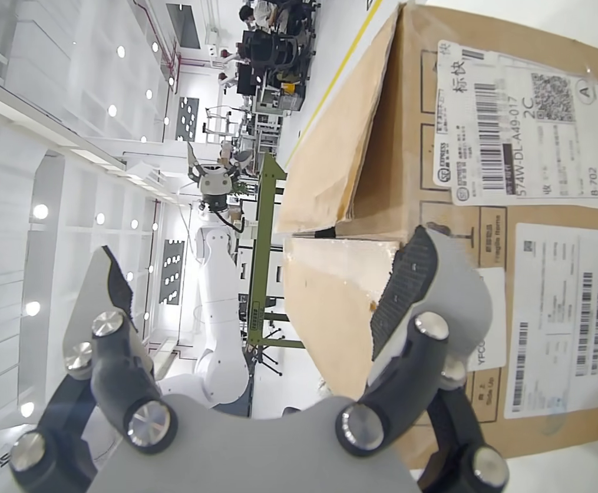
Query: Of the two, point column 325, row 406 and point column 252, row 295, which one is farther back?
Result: point column 252, row 295
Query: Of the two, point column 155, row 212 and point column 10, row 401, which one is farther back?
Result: point column 155, row 212
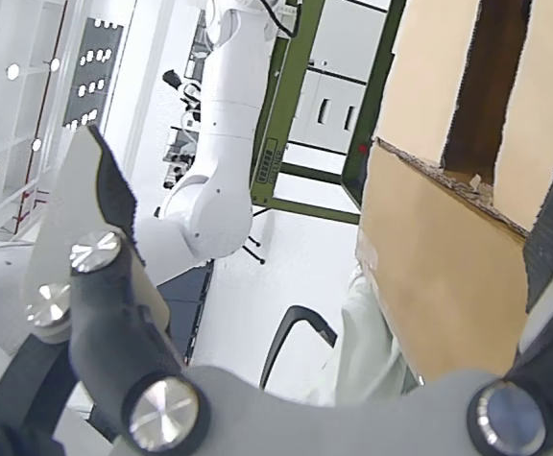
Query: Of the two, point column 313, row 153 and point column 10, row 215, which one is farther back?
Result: point column 10, row 215
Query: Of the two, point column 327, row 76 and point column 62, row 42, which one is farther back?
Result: point column 62, row 42
